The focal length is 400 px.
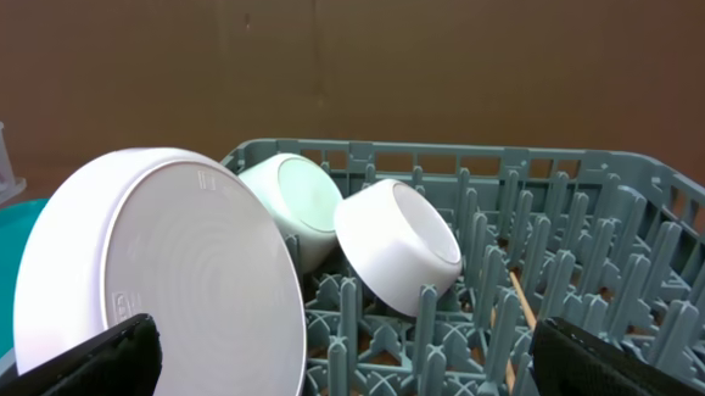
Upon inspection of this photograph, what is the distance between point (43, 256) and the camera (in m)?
0.138

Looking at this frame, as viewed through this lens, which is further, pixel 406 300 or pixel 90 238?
pixel 406 300

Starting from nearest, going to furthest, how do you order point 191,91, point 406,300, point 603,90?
point 406,300, point 603,90, point 191,91

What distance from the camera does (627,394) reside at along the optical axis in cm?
6.5

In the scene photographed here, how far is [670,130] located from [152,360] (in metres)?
0.683

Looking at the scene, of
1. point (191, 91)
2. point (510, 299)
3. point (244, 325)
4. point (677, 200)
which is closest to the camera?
point (244, 325)

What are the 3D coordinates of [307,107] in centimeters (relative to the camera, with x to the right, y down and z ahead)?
(-7.0, -13.9, 60.7)

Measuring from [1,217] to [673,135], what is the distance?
91.9 centimetres

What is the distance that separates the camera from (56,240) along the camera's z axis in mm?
142

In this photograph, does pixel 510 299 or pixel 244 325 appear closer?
pixel 244 325

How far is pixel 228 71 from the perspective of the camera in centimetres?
60.0

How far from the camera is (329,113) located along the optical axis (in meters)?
0.606

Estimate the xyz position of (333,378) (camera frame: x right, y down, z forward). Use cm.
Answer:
(-1.1, 10.3, 22.7)

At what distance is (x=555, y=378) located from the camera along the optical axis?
0.283 feet

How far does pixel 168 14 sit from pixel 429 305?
1.867 feet

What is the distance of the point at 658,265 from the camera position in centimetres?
37.5

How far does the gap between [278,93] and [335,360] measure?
1.538 feet

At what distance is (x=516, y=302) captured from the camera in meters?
0.253

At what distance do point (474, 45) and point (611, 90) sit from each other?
0.650 feet

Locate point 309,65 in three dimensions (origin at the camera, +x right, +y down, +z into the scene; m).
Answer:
(-0.063, -0.197, 0.581)

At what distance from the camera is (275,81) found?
597 millimetres

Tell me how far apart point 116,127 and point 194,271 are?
59.8 cm

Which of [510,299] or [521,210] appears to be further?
[521,210]
